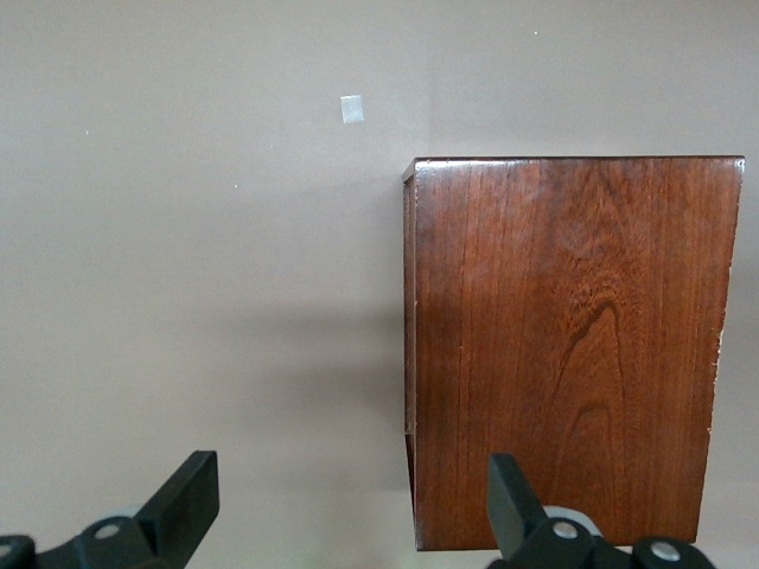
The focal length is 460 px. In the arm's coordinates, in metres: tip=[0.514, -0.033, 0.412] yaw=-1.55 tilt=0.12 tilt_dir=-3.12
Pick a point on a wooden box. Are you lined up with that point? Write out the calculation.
Wooden box: pixel (565, 277)
Spot straight below the gripper: (374, 270)
Error right in the image ≈ 0.155 m
Error up in the image ≈ 0.027 m
Image right, in the arm's axes = (cos(yaw), sin(yaw)) = (cos(-1.55), sin(-1.55)) = (0.021, -1.000)
Image up, in the arm's axes = (-sin(yaw), cos(yaw)) = (1.000, 0.021)
Move = error right · image right + error up · image up = 0.155 · (0.021, -1.000) + 0.027 · (1.000, 0.021) = (0.030, -0.154) m
Goal = tip + move = (0.514, -0.033) + (0.030, -0.154) = (0.544, -0.187) m
Length of the move = √(0.030² + (-0.154)²) = 0.157 m
Lined up (within 0.02 m)? 0.157 ≥ 0.02, so no
